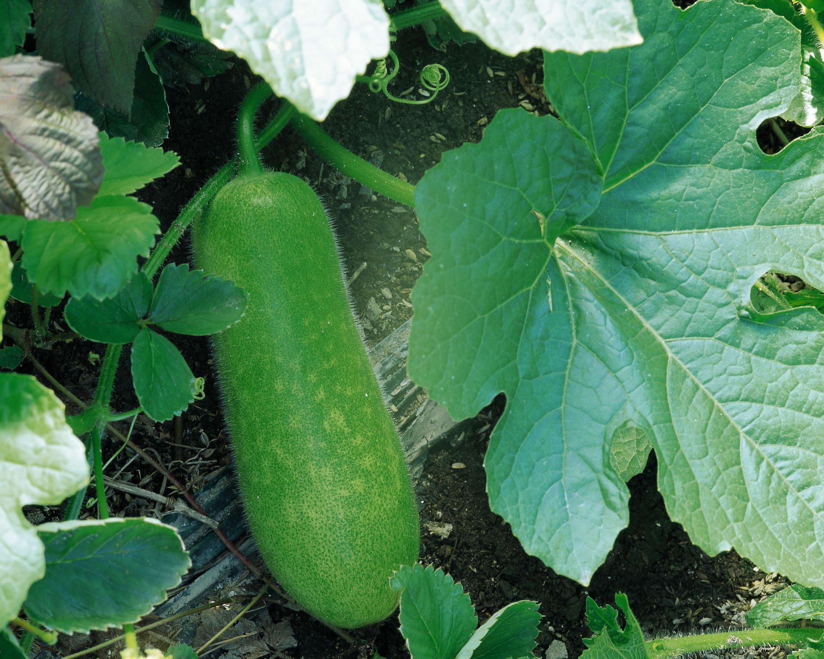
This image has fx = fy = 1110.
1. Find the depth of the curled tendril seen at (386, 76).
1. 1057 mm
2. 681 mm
2.
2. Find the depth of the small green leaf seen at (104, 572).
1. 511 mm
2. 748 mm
1.
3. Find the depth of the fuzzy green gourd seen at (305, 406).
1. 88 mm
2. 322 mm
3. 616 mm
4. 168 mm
3.
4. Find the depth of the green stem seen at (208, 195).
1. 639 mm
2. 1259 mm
1.
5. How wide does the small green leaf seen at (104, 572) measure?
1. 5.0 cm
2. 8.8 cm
1.
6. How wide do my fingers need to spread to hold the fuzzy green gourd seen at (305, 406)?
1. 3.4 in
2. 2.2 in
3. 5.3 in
1.
